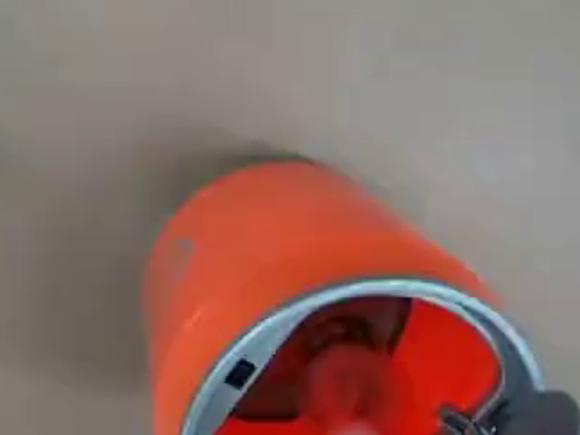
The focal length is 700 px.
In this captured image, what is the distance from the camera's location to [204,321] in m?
0.277

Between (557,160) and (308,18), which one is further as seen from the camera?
(557,160)

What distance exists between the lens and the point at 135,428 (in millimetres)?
488

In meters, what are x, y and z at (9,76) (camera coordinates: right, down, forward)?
(-0.162, -0.081, 0.417)

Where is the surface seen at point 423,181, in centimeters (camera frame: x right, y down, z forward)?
(9.3, -2.4, 48.5)

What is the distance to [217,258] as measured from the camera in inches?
12.80

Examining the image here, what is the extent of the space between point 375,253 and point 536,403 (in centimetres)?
9.6

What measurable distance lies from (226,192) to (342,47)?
12.2 cm

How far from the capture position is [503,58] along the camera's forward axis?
474 mm

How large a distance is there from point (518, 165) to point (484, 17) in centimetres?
10.5

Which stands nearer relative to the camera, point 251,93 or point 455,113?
point 251,93

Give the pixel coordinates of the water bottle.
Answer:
[349, 423]

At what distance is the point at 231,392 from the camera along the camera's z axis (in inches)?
10.63

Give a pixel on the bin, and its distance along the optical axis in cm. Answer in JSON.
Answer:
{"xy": [269, 303], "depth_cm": 26.0}

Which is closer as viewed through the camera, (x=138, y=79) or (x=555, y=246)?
(x=138, y=79)

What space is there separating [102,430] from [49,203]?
0.167 metres

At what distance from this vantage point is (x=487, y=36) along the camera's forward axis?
468 mm

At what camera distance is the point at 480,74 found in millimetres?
474

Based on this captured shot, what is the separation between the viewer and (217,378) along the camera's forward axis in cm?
25.0
